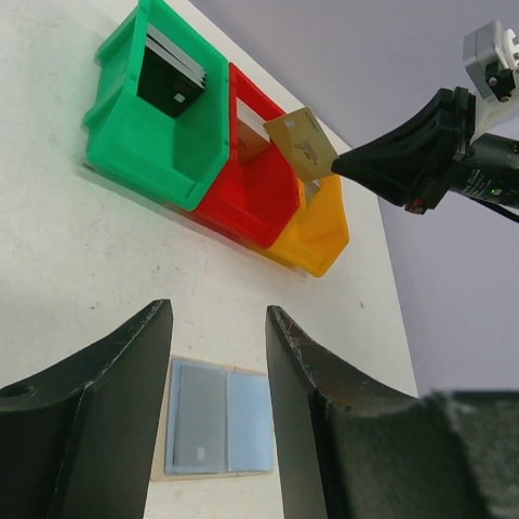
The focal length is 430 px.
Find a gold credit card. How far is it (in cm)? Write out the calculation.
Location: (296, 134)
Endpoints: (284, 157), (323, 133)
Apparent span = √((323 - 284)² + (157 - 133)²) = 46 px
Actual span ≈ 4.8 cm
Distance = focal length · actual span / apparent span = 430 · 4.8 / 46 = 44.9 cm
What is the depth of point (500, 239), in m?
0.819
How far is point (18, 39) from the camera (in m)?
0.370
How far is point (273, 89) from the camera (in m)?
0.742
